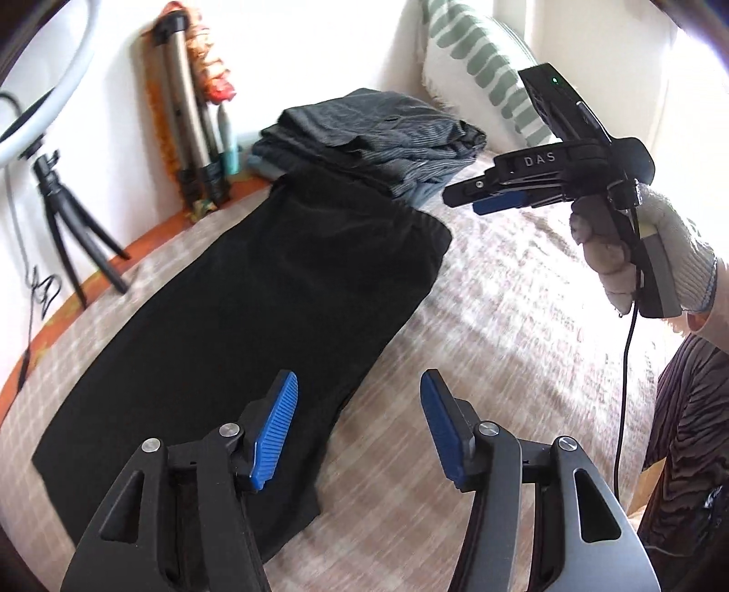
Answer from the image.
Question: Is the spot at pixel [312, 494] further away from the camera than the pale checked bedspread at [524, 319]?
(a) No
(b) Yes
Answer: a

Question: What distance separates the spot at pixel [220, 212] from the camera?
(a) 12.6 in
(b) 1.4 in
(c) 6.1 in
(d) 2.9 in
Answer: a

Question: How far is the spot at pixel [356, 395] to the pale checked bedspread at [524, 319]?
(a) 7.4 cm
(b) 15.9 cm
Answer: b

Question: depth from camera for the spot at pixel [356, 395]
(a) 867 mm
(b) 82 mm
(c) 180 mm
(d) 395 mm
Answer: c

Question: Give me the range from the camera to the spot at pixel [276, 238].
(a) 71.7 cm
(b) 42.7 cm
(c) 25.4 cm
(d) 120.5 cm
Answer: c

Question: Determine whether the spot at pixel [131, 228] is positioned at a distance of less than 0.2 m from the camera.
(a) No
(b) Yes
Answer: a

